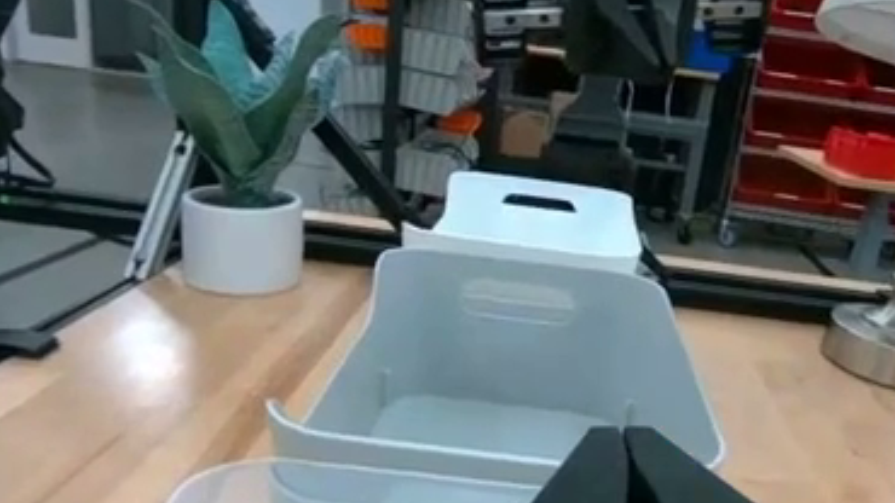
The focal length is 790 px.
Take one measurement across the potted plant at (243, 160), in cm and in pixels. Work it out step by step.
True size: about 21.0 cm
Edges: (243, 44), (243, 293)
Apparent size = 293 - 44 = 249 px
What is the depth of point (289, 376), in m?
0.516
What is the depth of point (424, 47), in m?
2.434
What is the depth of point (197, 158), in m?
0.699
